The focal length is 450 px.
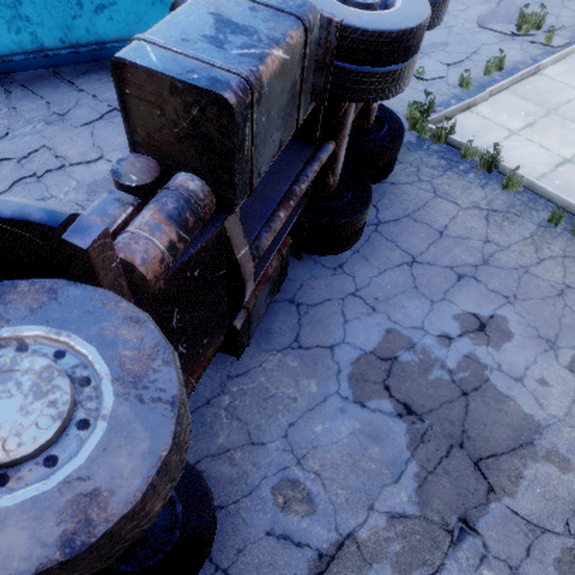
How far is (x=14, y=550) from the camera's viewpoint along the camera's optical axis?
1425 mm

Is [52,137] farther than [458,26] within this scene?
No

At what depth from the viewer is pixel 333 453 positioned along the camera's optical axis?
4.24 meters

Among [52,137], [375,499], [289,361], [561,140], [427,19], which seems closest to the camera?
[375,499]

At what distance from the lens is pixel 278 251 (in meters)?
5.16

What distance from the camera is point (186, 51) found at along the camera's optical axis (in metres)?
2.93

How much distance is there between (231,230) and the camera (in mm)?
3477

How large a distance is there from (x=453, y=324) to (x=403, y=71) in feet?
8.74

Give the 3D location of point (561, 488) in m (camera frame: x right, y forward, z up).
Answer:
(2.53, 3.78, -1.85)

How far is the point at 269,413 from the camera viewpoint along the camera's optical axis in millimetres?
4587

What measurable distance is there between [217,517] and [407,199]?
198 inches

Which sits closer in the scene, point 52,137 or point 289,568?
point 289,568

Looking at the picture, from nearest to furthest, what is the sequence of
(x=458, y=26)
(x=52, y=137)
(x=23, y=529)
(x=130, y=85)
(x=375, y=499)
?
1. (x=23, y=529)
2. (x=130, y=85)
3. (x=375, y=499)
4. (x=52, y=137)
5. (x=458, y=26)

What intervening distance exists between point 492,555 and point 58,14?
405 inches

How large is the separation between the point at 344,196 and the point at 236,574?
14.7 feet

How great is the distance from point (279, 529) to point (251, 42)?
375 cm

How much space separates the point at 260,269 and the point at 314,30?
2.18m

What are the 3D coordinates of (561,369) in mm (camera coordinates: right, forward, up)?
(2992, 4653, -906)

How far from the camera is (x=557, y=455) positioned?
399cm

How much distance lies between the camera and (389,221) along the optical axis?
21.2 ft

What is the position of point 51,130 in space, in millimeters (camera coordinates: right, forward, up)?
(-4083, 8640, 2649)

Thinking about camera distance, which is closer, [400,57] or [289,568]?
[289,568]

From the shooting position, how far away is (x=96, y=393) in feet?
6.00
